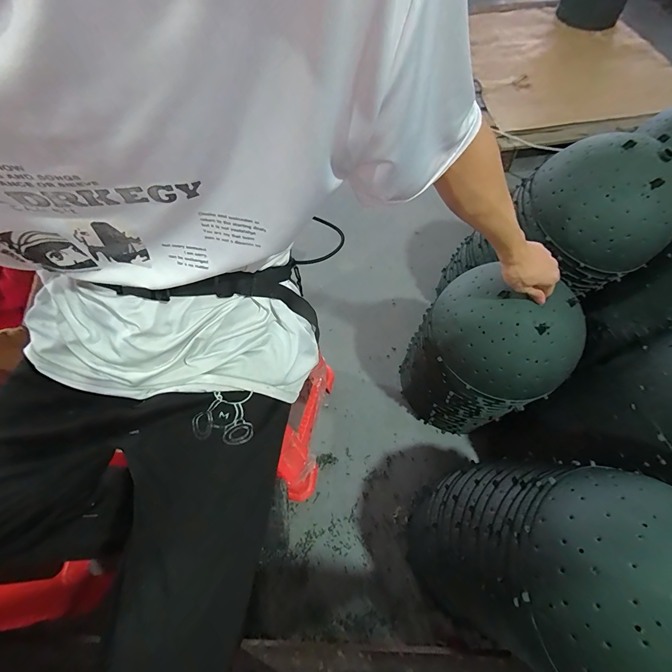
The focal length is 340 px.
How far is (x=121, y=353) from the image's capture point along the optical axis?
40.6cm

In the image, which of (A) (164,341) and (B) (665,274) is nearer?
(A) (164,341)

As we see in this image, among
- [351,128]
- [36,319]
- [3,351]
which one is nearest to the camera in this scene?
[351,128]

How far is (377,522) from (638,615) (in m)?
0.60

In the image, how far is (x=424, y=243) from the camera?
134.6 centimetres

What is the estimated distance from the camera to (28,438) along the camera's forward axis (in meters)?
0.45

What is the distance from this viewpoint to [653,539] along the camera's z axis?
0.39 m

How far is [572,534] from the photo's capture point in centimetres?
43.2

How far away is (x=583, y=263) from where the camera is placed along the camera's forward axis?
0.72 m

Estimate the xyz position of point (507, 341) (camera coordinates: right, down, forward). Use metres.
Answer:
(0.313, 0.010, 0.627)

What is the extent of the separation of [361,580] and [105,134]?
0.99 meters

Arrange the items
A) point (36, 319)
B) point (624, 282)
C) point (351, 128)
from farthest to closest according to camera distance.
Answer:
point (624, 282) > point (36, 319) > point (351, 128)

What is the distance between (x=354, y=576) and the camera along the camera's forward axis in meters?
0.85

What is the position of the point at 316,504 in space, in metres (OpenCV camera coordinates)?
(-0.052, 0.449, 0.915)

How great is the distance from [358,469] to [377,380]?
0.27 metres

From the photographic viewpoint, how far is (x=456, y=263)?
105.0 cm

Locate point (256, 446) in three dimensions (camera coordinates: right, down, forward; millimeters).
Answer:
(-100, 139, 431)

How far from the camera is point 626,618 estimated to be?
0.37 metres

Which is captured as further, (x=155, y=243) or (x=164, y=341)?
(x=164, y=341)

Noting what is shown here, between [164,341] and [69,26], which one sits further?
[164,341]

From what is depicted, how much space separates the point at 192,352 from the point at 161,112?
278 millimetres

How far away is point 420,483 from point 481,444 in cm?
20.2

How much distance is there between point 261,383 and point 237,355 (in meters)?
0.05
